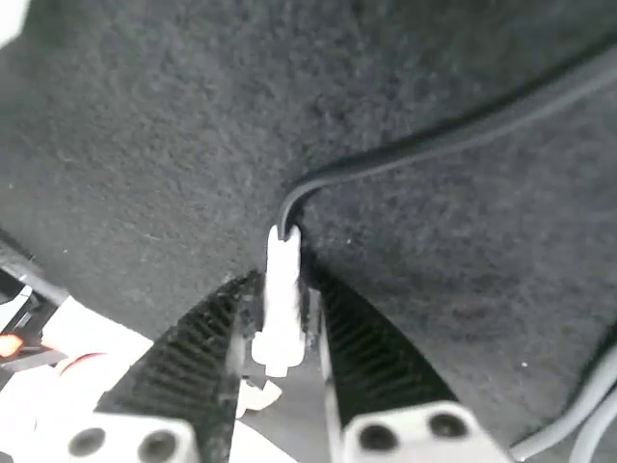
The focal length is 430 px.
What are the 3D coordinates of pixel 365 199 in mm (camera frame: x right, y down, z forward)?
(9, -6, 86)

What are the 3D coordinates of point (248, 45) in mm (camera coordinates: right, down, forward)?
(-11, -29, 69)

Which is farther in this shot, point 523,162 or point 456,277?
point 456,277

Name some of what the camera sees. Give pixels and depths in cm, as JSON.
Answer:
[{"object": "black bench", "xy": [146, 125], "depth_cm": 9.2}, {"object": "small white plug", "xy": [280, 333], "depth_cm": 12.1}]

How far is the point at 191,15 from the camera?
68mm

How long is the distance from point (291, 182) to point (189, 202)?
1.29 inches

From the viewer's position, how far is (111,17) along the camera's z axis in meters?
0.07

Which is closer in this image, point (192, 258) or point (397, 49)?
point (397, 49)

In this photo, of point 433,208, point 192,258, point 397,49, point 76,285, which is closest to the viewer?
point 397,49

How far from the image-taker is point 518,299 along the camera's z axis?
0.09m

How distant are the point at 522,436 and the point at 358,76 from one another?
13.8 centimetres

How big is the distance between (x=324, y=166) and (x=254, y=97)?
0.02m

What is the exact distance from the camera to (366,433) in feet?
0.25

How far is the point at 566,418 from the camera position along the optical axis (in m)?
0.12

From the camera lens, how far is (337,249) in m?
0.10

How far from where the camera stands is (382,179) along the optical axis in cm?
8.0

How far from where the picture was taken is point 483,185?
0.07 m

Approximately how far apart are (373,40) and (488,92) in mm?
18
